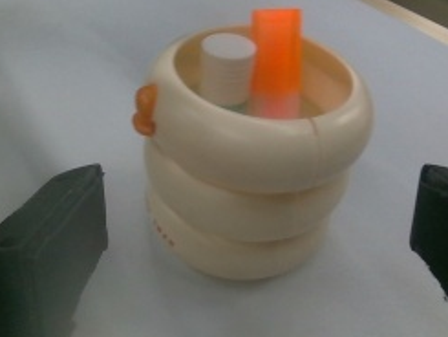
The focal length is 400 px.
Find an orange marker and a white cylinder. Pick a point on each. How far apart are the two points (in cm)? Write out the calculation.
Orange marker: pixel (275, 59), depth ≈ 18.7 cm
White cylinder: pixel (229, 63), depth ≈ 17.8 cm
Difference in the image plane ≈ 2.2 cm
Depth difference = 18.7 - 17.8 = 0.9 cm
Distance = sqrt(difference in the image plane^2 + depth difference^2) = sqrt(2.2^2 + 0.9^2) = 2.4 cm
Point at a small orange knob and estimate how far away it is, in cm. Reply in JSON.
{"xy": [145, 110], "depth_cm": 16.0}
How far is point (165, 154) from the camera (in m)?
0.174
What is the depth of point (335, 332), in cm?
19.1
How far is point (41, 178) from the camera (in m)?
0.246
